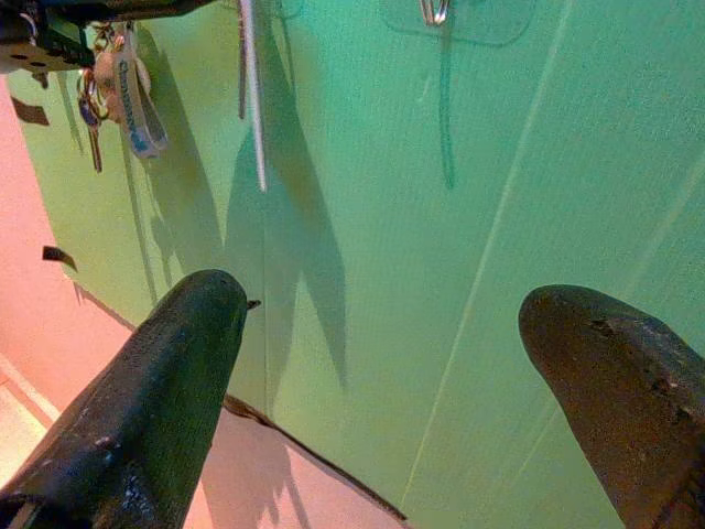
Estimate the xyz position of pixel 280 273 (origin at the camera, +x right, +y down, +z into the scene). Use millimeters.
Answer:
(-41, 8, 258)

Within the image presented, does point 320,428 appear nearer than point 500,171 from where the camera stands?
No

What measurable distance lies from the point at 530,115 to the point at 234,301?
11.5 cm

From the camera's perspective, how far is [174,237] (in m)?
0.309

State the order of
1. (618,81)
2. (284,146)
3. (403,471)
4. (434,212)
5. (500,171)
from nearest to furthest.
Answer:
(618,81) < (500,171) < (434,212) < (284,146) < (403,471)

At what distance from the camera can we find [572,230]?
156 mm

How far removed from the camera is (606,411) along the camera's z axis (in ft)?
0.243

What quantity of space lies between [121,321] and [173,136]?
0.257m

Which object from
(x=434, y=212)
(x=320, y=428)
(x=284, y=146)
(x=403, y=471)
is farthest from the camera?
(x=320, y=428)

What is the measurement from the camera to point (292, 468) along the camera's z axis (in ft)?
1.186

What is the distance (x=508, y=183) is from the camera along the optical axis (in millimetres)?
162

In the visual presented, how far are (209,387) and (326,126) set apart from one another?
0.144 meters

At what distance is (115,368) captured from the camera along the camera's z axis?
6.5cm

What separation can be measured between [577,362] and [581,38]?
102mm

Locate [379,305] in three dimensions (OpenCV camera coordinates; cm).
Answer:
(1.4, 2.3, 22.3)

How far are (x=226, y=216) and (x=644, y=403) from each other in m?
0.236

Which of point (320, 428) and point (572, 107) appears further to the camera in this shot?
point (320, 428)

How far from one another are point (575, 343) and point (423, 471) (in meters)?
0.209

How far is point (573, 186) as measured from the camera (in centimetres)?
15.0

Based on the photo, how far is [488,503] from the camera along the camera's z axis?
0.239 m

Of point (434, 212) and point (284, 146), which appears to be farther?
point (284, 146)

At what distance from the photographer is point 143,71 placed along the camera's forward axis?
23.4cm

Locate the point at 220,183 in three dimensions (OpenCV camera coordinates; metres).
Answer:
(-0.075, -0.044, 0.255)
